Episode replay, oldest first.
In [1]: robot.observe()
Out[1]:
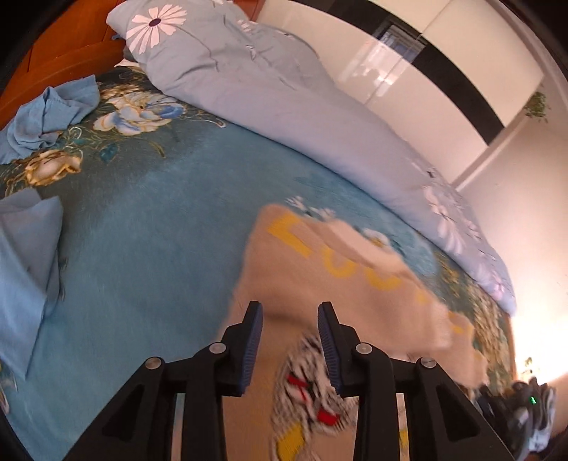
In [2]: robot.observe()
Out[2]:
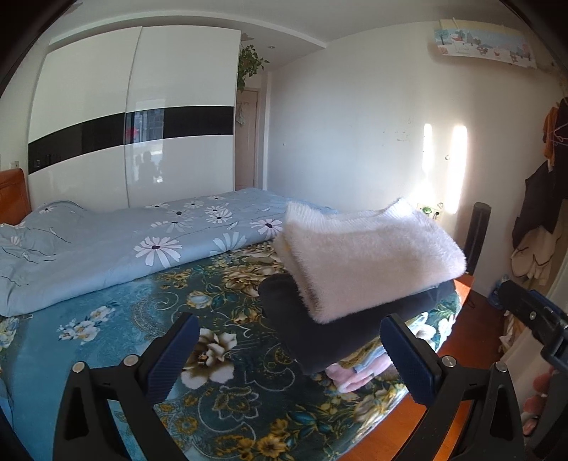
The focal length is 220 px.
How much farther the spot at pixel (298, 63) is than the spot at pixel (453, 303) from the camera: 165.9 cm.
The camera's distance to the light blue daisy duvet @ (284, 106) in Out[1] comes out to 40.0 cm.
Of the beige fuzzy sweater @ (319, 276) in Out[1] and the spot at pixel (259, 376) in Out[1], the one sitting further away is the beige fuzzy sweater @ (319, 276) in Out[1].
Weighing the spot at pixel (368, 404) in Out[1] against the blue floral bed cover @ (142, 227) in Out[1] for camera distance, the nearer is the spot at pixel (368, 404) in Out[1].
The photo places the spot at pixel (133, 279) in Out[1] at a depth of 16.4 cm.
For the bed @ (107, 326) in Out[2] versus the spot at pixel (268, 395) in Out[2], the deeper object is the bed @ (107, 326) in Out[2].
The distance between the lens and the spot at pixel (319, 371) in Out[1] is 18.0 cm.
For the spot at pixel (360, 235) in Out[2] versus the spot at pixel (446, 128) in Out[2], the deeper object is the spot at pixel (446, 128) in Out[2].
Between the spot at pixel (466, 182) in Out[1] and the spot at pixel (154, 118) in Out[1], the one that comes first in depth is the spot at pixel (154, 118) in Out[1].
